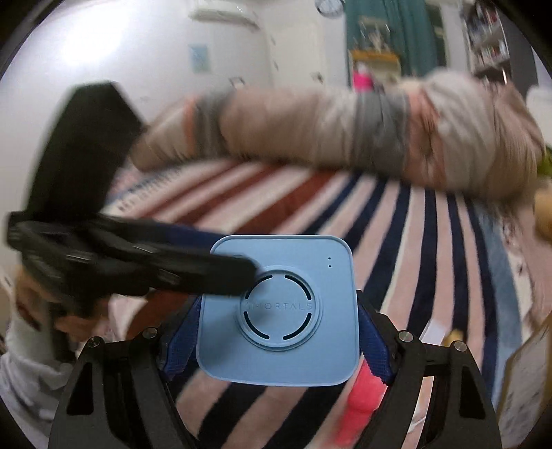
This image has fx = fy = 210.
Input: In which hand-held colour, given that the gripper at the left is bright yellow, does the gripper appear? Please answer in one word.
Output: Black
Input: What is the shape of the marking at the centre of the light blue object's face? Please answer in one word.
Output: Circular
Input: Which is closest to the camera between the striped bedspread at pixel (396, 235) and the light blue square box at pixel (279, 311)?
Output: light blue square box
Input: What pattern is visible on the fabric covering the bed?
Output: The fabric has a pattern of stripes.
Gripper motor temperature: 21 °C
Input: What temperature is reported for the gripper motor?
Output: 21 °C
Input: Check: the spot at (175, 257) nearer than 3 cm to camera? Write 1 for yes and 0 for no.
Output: 0
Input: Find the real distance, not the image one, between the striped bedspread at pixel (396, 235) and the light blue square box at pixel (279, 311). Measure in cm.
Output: 32.5
